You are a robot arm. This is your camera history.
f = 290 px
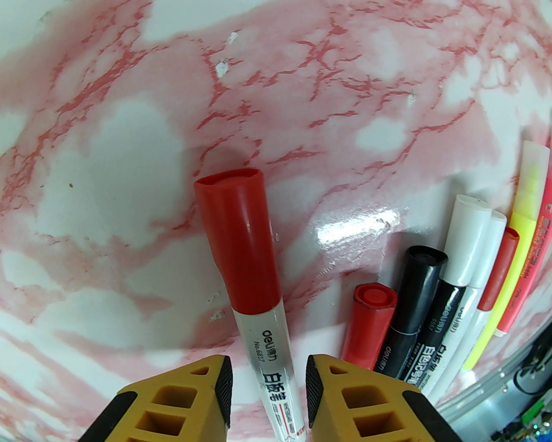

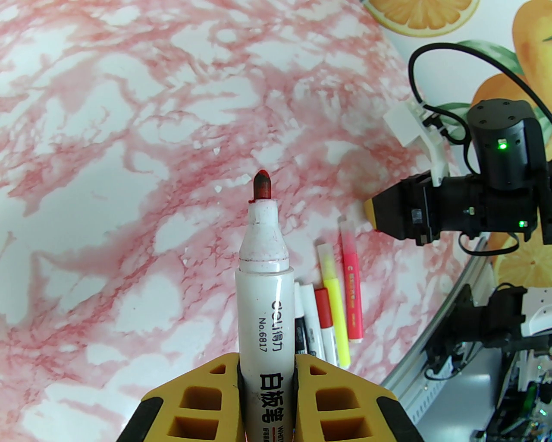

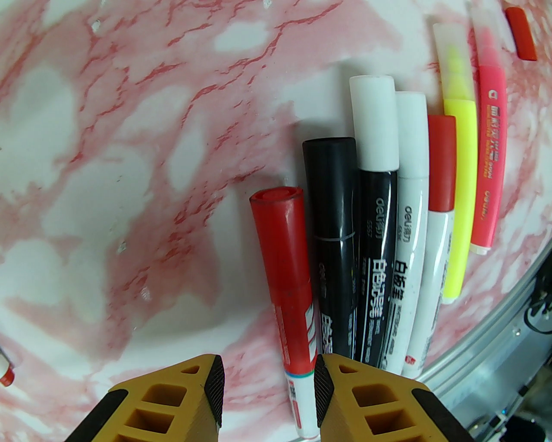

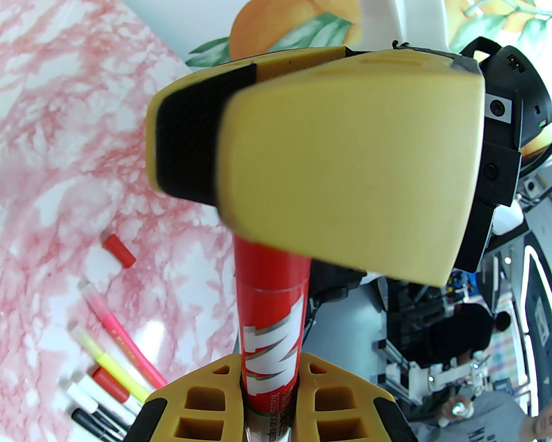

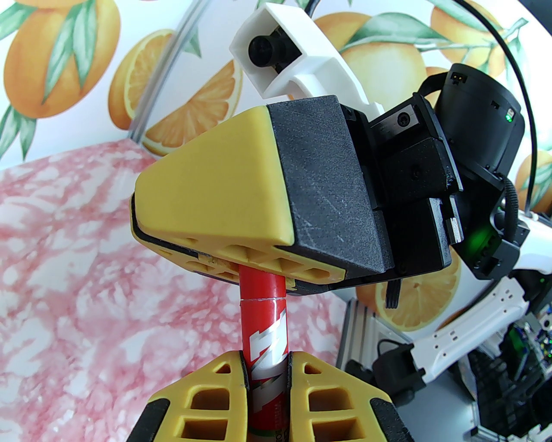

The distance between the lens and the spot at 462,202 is 155mm.
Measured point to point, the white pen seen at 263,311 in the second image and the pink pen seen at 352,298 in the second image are 241mm apart.
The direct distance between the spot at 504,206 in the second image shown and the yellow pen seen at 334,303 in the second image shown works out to 192mm.
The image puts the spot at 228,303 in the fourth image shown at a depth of 382mm.
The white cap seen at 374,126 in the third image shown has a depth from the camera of 83mm.
